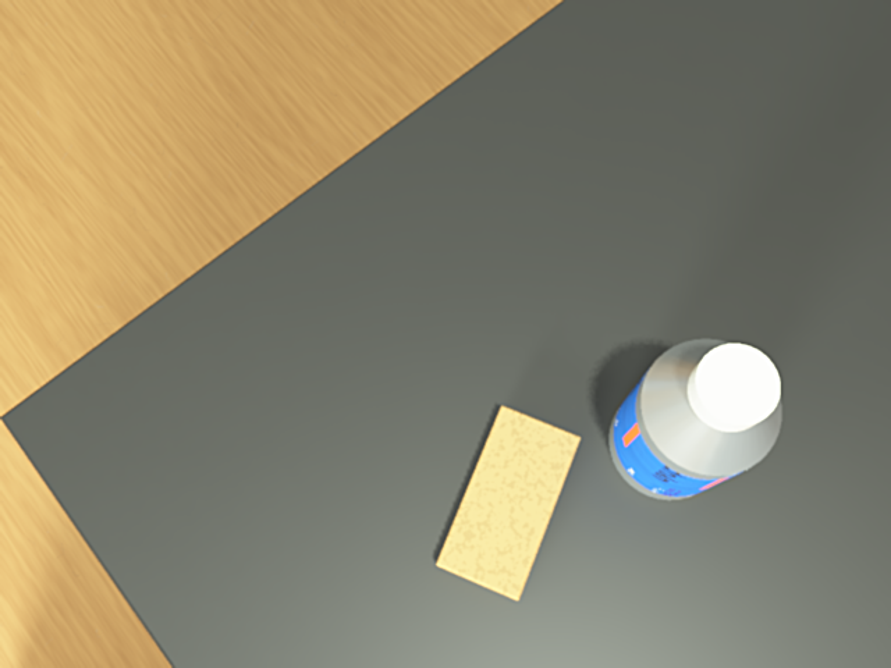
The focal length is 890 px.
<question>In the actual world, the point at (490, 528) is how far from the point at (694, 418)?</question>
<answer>12 cm</answer>
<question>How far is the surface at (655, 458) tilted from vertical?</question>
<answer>0 degrees</answer>
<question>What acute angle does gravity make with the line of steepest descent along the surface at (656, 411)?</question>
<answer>32 degrees</answer>
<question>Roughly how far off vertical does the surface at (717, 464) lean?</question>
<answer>32 degrees</answer>
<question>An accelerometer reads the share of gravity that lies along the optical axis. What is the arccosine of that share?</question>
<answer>17 degrees</answer>
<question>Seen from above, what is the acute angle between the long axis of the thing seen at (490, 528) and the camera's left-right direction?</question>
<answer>67 degrees</answer>
